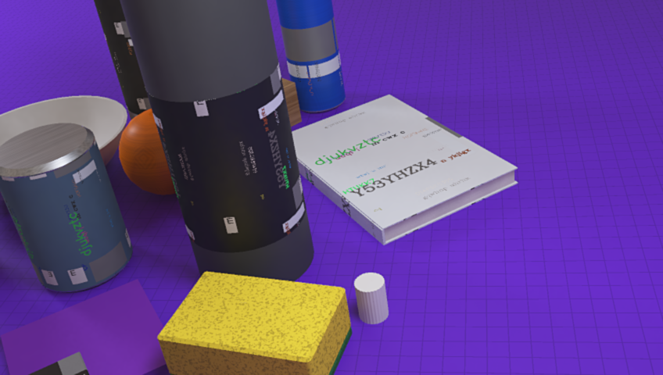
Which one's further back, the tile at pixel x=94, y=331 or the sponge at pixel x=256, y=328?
The tile
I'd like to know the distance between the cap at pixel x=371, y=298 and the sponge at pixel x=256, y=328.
Approximately 80 mm
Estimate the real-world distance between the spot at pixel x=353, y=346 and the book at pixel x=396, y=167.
Approximately 195 mm
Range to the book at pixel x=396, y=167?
Approximately 644 mm
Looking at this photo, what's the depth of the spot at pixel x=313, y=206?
Approximately 639 mm
